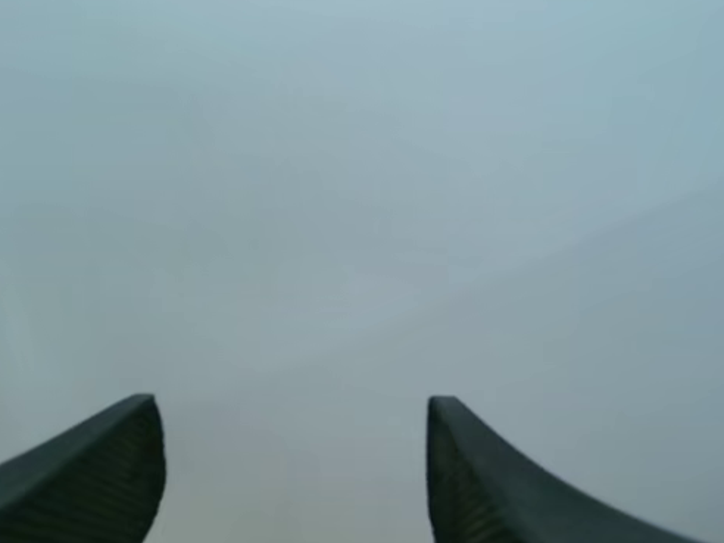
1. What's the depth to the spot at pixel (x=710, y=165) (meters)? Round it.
approx. 0.29 meters
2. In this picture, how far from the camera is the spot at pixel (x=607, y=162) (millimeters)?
approx. 292 millimeters
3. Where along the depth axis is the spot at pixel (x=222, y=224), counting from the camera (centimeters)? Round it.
approx. 34 centimeters
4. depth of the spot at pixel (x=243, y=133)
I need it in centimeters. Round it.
approx. 31 centimeters
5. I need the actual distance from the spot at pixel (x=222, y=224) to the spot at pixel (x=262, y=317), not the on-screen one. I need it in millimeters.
approx. 67 millimeters
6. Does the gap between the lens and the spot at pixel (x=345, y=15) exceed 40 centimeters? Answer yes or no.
no
